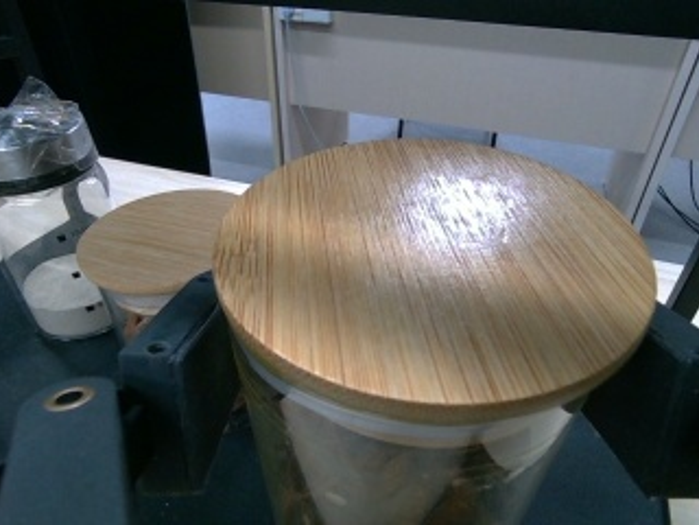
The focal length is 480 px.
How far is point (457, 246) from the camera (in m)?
0.062
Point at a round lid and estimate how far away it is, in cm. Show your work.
Location: (433, 267)
Edge pixels: (215, 282), (652, 282)
Size in pixels = 652 − 215 = 437 px
Real size ≈ 5.2 cm
Distance = focal length × real size ÷ size in pixels = 480 × 5.2 ÷ 437 = 5.7 cm
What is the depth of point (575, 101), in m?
1.338
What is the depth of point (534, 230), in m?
0.065
